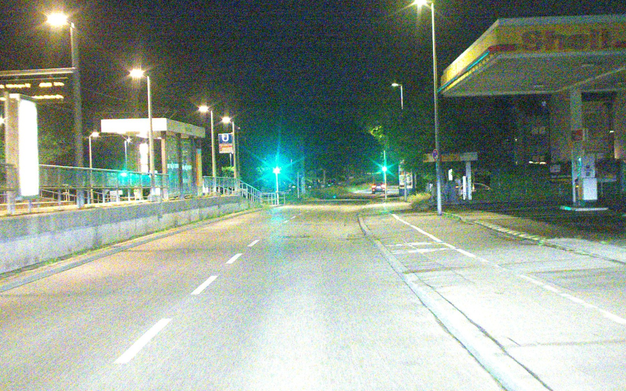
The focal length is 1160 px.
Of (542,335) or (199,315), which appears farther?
(199,315)

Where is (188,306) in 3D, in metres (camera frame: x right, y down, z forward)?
(-1.55, 1.38, 14.46)

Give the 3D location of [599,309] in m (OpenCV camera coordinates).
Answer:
(2.90, 1.15, 11.80)

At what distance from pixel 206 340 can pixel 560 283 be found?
5.25 m

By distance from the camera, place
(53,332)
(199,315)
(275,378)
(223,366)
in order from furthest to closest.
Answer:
(199,315), (53,332), (223,366), (275,378)

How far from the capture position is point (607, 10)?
3159 cm

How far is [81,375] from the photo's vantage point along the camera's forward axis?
9.33m

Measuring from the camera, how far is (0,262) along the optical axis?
18154 mm

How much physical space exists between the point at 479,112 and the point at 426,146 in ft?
11.0

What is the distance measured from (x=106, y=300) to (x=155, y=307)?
58.8 inches

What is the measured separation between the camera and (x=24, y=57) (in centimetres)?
7774

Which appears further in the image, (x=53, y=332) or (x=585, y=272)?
(x=585, y=272)

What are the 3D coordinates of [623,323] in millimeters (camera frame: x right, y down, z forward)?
(2858, 1164, 10697)

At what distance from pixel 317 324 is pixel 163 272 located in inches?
350

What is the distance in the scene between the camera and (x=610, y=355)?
8.93 m

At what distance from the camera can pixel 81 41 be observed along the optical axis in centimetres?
2660

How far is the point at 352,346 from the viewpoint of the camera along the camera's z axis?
35.2 ft

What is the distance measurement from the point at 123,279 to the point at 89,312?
524 centimetres

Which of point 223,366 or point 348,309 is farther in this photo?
point 348,309

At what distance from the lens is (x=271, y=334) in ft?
37.9

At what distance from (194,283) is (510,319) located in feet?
25.7

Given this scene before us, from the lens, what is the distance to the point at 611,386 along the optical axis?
25.3 feet

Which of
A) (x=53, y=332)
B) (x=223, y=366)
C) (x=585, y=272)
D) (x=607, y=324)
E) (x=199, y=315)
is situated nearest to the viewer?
(x=223, y=366)
